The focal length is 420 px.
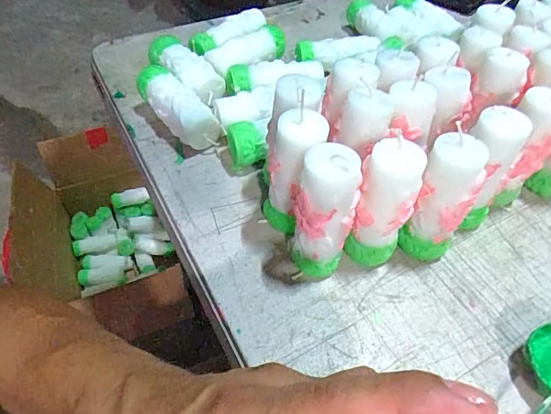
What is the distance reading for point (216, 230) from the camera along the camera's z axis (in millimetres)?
367

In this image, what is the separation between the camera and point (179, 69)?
1.539 feet

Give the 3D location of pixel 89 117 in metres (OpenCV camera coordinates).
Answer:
(-0.799, -0.383, 1.821)

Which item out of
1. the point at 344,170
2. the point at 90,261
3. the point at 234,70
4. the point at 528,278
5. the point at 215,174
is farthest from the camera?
the point at 90,261

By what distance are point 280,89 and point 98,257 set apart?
101.2 cm

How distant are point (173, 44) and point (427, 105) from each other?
307 millimetres

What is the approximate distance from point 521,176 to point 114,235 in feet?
3.557

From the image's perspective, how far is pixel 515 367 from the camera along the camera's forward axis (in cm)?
29.9

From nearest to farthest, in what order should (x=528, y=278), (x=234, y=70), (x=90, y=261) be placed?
1. (x=528, y=278)
2. (x=234, y=70)
3. (x=90, y=261)

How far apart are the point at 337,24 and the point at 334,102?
0.326 meters

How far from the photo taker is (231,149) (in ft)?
1.299

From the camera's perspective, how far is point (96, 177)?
122.9 cm

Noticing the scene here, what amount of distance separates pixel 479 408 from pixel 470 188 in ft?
0.661

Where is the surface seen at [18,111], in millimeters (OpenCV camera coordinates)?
(-1150, -428, 1902)

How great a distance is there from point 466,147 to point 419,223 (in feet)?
0.230

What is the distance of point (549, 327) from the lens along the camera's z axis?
0.294 metres

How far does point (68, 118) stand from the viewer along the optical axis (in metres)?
1.858

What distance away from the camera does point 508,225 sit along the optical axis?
0.383 m

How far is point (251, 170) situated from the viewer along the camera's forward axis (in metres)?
0.413

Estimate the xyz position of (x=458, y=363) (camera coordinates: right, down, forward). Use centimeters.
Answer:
(12.9, 11.0, 29.9)

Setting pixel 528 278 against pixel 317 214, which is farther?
pixel 528 278

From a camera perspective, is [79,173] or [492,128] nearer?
[492,128]

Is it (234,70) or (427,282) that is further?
(234,70)
